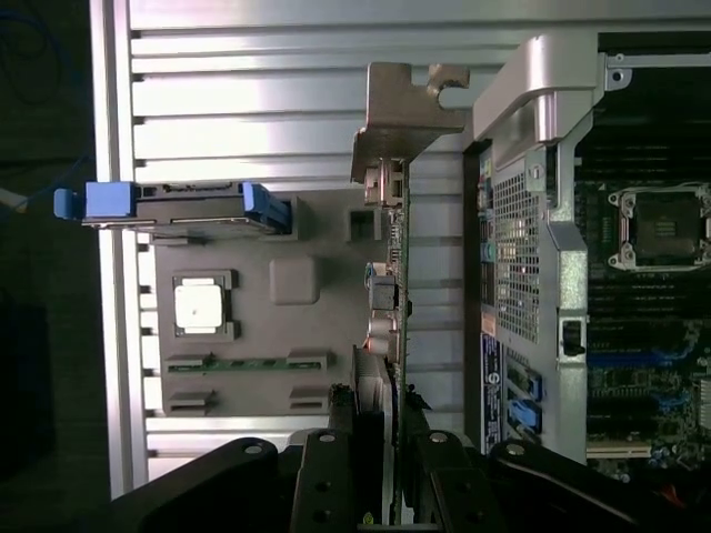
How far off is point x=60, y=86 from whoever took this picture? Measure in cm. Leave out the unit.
123.3

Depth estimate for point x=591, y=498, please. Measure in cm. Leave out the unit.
8.3

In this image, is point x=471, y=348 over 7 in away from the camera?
Yes

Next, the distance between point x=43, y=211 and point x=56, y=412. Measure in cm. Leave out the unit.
58.3

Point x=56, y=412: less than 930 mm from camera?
No

